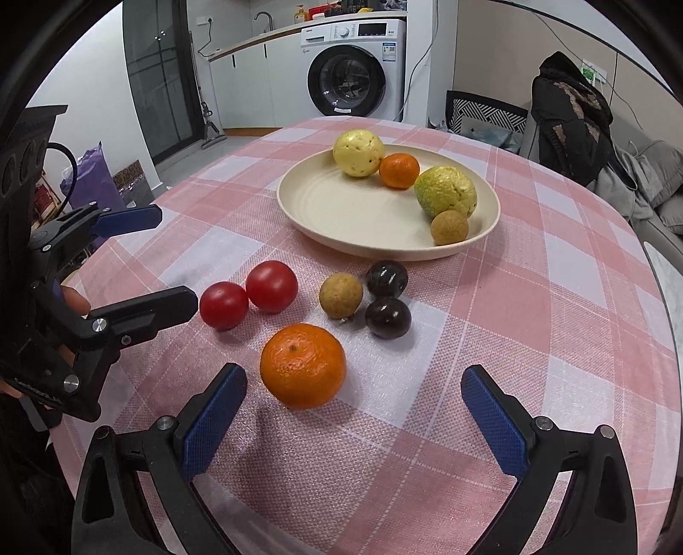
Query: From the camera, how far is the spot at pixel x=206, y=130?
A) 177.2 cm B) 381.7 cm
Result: A)
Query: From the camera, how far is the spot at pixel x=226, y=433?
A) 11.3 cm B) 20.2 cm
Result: A)
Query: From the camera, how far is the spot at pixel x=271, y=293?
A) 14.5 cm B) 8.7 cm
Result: A)
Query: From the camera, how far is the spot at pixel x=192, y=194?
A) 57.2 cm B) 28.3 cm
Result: B)
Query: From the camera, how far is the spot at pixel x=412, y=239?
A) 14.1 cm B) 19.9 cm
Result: B)
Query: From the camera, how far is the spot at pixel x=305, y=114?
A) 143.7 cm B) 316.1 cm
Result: A)
